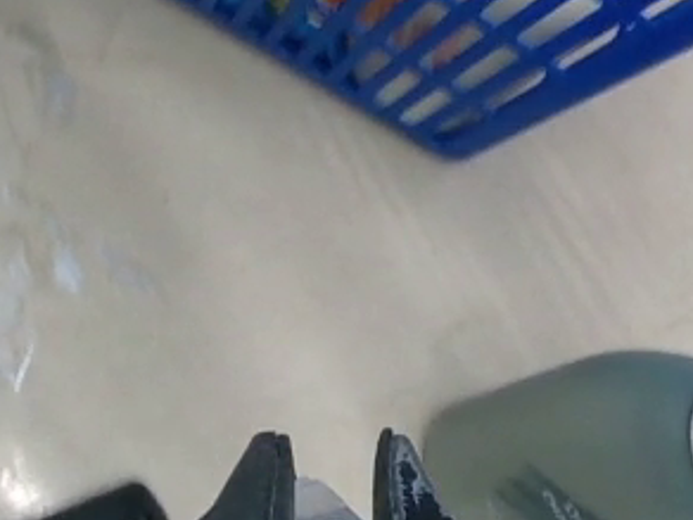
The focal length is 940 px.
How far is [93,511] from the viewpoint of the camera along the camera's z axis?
309 millimetres

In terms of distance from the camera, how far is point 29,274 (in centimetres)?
34.2

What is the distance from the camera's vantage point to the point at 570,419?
0.978 feet

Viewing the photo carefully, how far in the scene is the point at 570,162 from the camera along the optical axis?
46.7cm

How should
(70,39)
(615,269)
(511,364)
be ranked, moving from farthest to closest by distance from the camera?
1. (615,269)
2. (511,364)
3. (70,39)

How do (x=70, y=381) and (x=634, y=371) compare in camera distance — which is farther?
(x=70, y=381)

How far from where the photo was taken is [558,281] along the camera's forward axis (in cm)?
44.1

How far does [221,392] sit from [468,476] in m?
0.099

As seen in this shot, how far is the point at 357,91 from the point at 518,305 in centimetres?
12.0

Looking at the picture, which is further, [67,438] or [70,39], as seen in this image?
[70,39]

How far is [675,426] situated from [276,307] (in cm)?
16.8

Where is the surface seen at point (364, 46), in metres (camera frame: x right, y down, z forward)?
(0.007, -0.083, 0.372)

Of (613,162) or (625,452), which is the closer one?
(625,452)

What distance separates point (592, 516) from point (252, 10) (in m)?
0.231

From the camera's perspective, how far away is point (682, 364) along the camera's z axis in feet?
0.940

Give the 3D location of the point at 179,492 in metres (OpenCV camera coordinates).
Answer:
(-0.062, 0.086, 0.338)

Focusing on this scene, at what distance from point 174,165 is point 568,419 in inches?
7.27

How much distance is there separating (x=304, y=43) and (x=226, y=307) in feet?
0.371

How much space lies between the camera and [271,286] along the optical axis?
0.380 meters

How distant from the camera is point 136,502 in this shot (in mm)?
317

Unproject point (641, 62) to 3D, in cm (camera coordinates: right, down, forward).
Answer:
(10.1, -6.7, 32.4)

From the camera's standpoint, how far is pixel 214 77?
39.9 cm

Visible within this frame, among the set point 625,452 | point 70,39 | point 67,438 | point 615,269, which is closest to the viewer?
point 625,452
